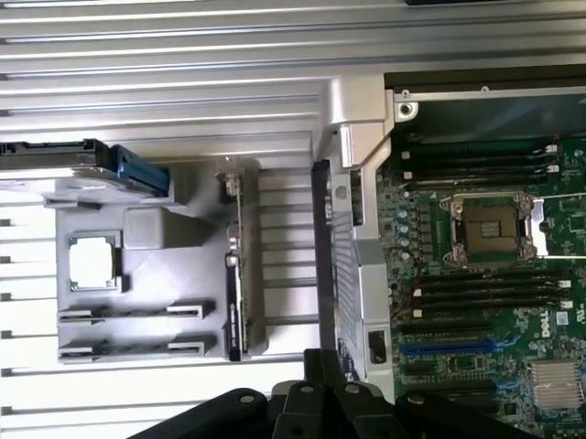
> dist the ram at pixel (128, 313) to the square silver processor at pixel (92, 263)? Give it in inches.
2.5 in
> Is the grey holder at pixel (175, 273) less than 6.7 in out from the lens? Return a boolean.
false
> Which is farther from the spot the photo was taken from, the square silver processor at pixel (92, 263) or the surface at (486, 98)?
the square silver processor at pixel (92, 263)
> The metal bracket at pixel (234, 273) and the ram at pixel (128, 313): which one is nearer to the camera?
the metal bracket
> Say whether the motherboard at pixel (476, 366) is located less than 20 in from the camera that shot this. Return a boolean.
true
> What is the depth value of the surface at (329, 248)? Give it in inches.
14.7 in
